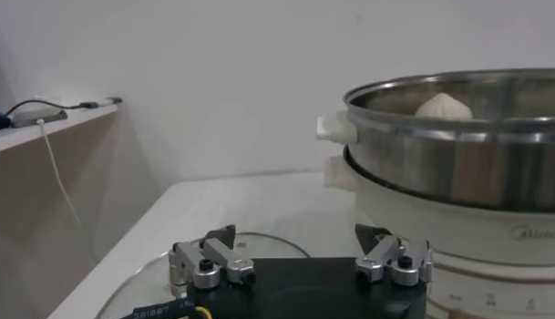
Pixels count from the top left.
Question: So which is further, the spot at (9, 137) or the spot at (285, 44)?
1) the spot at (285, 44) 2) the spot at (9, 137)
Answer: 1) the spot at (285, 44)

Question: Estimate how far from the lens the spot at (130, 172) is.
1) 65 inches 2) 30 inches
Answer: 2) 30 inches

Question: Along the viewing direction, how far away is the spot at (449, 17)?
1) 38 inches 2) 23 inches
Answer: 2) 23 inches

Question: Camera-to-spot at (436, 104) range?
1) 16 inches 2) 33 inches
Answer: 1) 16 inches

